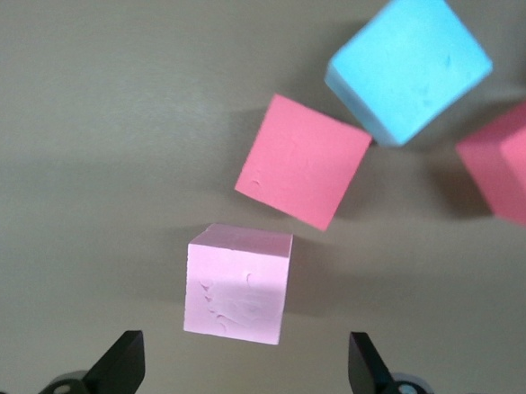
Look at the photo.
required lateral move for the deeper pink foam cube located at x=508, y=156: Right
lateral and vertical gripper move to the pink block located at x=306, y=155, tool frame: Right 32 millimeters / up 95 millimeters
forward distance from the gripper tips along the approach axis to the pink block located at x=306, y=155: 42 millimeters
